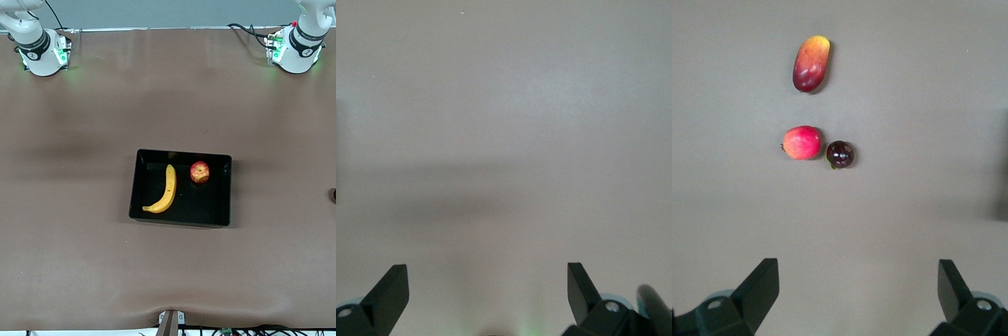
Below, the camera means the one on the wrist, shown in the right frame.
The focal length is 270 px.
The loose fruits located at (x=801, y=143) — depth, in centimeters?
Roughly 56.6 cm.

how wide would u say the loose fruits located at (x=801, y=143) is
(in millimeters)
Roughly 81 mm.

